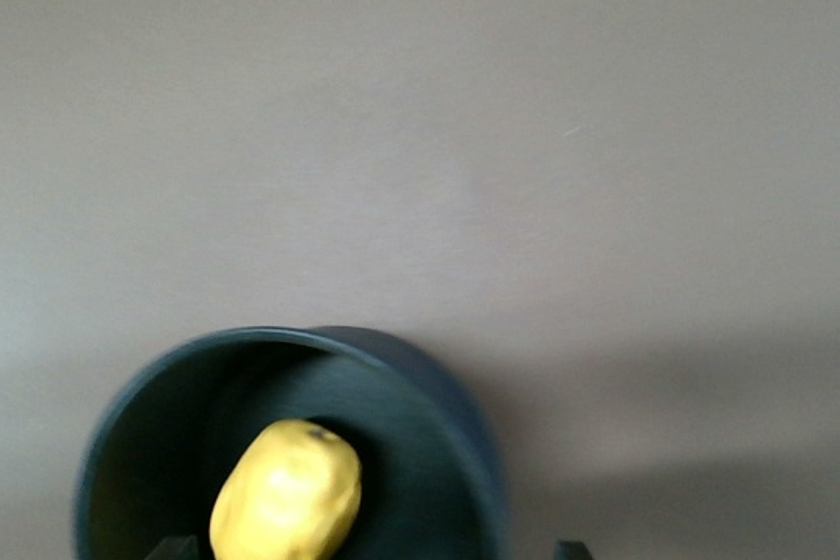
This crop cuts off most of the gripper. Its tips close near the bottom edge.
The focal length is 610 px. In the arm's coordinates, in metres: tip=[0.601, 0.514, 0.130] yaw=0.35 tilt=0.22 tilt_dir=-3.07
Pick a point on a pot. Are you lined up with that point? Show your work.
Pot: at (425, 494)
Where the gripper would land: (452, 444)
Error right in the image ≈ -0.013 m
Error up in the image ≈ -0.025 m
Image right, in the arm's axes = (cos(yaw), sin(yaw)) = (cos(0.35), sin(0.35)) = (0.939, 0.343)
Image up, in the arm's axes = (-sin(yaw), cos(yaw)) = (-0.343, 0.939)
Move = error right * image right + error up * image up = -0.013 * (0.939, 0.343) + (-0.025) * (-0.343, 0.939) = (-0.004, -0.028) m
Goal = tip + move = (0.601, 0.514) + (-0.004, -0.028) = (0.597, 0.486) m
Distance to move = sqrt((-0.004)^2 + (-0.028)^2) = 0.028 m
Lined up (within 0.02 m)? 0.028 >= 0.02, so no
